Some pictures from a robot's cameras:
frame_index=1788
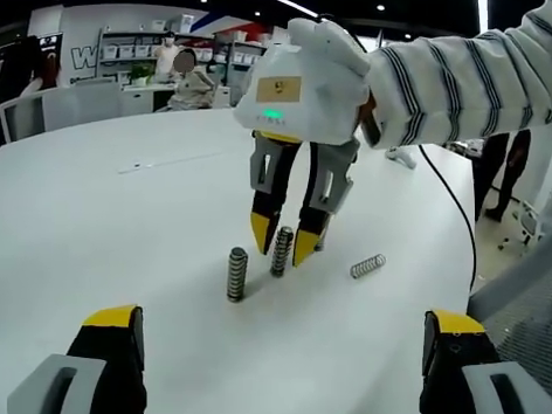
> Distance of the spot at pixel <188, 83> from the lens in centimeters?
218.8 cm
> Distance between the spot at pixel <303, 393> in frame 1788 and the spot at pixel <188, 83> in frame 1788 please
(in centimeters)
263.5 cm
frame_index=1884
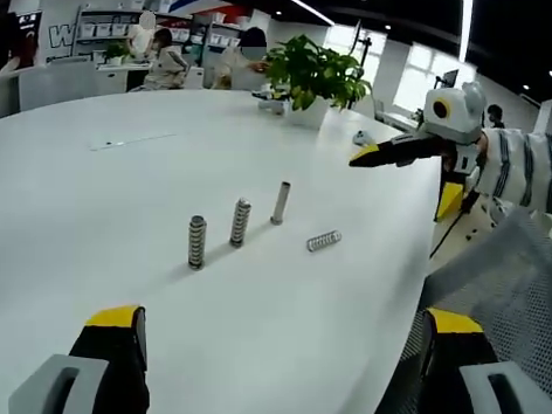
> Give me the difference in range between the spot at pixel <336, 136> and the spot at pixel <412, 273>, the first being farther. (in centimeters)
56.8 cm
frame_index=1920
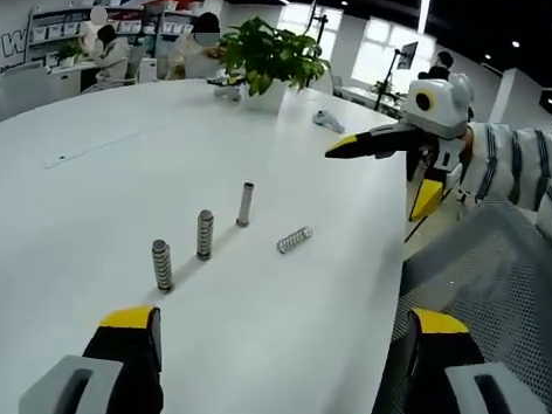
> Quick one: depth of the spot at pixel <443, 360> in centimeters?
5.9 cm
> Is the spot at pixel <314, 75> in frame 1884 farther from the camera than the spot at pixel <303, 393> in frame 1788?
yep
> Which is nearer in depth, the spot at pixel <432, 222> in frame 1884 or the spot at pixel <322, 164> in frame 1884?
the spot at pixel <432, 222> in frame 1884
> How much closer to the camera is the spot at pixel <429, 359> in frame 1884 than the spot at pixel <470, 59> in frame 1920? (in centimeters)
320.3 cm
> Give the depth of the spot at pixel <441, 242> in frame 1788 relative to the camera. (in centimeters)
35.7 cm
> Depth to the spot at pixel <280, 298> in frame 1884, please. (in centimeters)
22.8 cm
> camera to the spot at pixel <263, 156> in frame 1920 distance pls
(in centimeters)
50.4 cm
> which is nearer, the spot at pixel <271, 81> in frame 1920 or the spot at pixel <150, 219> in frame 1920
the spot at pixel <150, 219> in frame 1920
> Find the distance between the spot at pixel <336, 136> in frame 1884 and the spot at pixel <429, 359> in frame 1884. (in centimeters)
88.0 cm
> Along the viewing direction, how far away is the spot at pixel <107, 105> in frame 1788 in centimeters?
91.7 cm
